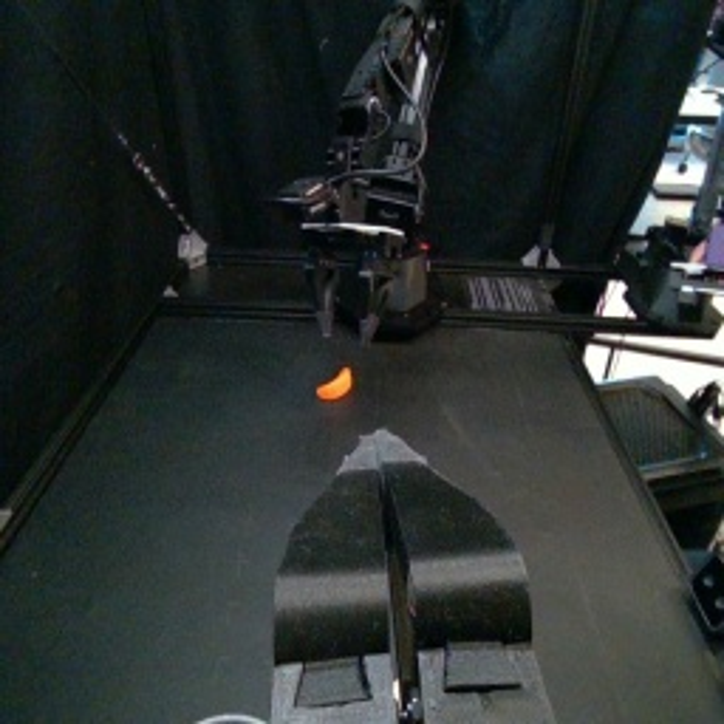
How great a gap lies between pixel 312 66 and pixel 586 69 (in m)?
0.579

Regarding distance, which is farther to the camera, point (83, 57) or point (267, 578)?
point (83, 57)

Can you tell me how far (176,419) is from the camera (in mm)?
701

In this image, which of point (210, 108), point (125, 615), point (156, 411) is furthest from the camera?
point (210, 108)

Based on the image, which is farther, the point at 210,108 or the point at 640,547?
the point at 210,108

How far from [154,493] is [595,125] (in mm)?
1024

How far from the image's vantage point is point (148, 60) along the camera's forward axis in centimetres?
91.9

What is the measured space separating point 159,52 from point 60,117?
311mm

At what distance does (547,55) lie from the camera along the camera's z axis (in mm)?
900

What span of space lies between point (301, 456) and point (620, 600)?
414 mm

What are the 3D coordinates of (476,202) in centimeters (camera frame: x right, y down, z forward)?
(26.7, -27.9, 103.1)

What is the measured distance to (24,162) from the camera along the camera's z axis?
2.049ft

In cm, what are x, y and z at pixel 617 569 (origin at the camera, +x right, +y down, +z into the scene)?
(29.7, 18.1, 51.0)

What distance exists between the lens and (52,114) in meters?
0.673

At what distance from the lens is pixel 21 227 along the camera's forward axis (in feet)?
2.042

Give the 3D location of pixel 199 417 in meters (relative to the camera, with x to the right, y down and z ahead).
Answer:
(-0.260, 0.066, 0.705)

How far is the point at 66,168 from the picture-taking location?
70.3 cm

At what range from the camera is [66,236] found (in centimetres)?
70.5

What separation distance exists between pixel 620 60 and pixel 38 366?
1.164 m

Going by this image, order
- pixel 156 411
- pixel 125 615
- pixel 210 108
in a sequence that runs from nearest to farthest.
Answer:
pixel 125 615 → pixel 156 411 → pixel 210 108

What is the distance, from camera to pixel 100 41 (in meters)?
0.772

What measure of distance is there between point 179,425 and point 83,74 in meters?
0.473

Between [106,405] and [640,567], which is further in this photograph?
[106,405]
